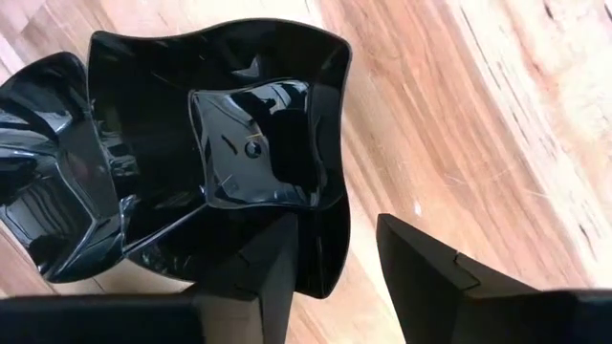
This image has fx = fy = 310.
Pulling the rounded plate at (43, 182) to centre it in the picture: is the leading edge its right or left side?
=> Right
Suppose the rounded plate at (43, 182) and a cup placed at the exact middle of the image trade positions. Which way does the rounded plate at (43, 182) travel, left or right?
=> Right
